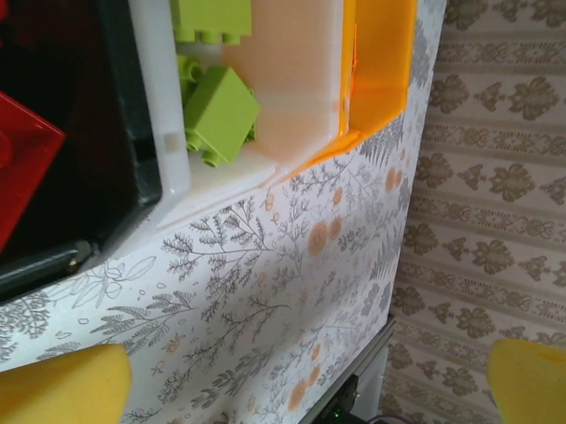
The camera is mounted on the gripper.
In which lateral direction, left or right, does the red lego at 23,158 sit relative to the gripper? Left for the red lego at 23,158.
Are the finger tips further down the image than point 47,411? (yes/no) No.
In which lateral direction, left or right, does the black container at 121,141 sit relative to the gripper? Left for the black container at 121,141.
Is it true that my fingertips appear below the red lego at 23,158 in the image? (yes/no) Yes.
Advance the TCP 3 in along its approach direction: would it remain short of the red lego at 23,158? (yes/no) no
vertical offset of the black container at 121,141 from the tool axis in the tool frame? The gripper should go 4.8 cm up.
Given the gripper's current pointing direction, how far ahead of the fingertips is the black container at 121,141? That'd be 3.5 cm.
